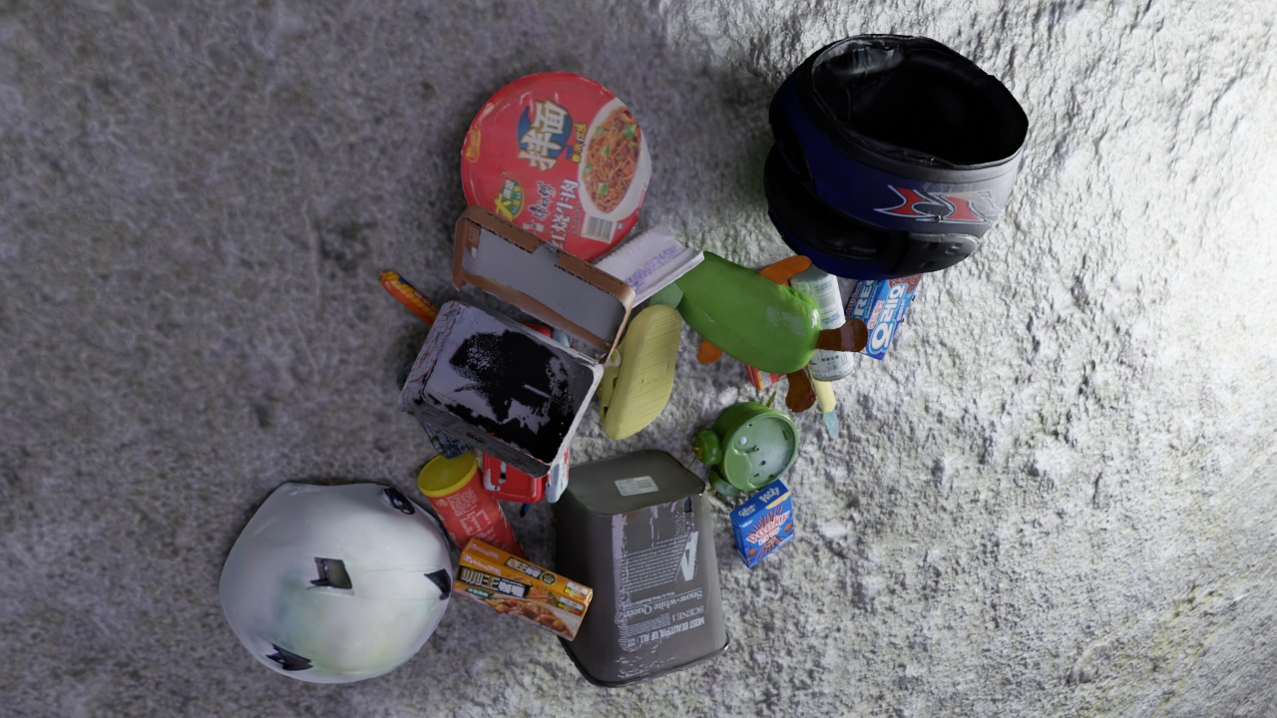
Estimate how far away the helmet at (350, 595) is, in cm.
100.4
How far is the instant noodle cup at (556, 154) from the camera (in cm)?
94.2
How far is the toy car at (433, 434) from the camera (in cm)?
102.3
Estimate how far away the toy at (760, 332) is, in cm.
108.5
